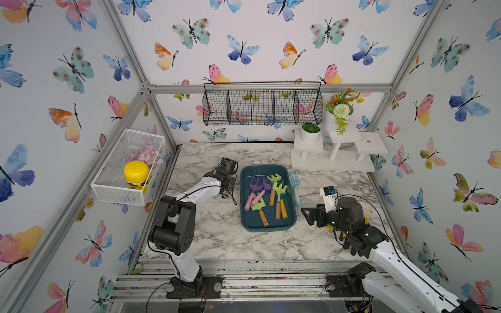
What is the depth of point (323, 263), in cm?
82.7
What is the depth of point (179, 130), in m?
1.178
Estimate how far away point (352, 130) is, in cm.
97.7
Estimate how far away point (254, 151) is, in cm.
121.2
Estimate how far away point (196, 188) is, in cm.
58.2
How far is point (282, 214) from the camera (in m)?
0.928
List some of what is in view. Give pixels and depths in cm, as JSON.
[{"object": "purple fork pink handle", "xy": [254, 188], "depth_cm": 103.4}, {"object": "teal plastic storage box", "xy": [252, 221], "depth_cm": 91.6}, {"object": "small white pot", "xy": [311, 131], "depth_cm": 97.3}, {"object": "teal rake yellow handle", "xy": [284, 214], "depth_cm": 92.8}, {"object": "purple rake pink handle", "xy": [266, 186], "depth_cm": 103.9}, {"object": "white tiered plant stand", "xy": [346, 152], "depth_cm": 121.5}]
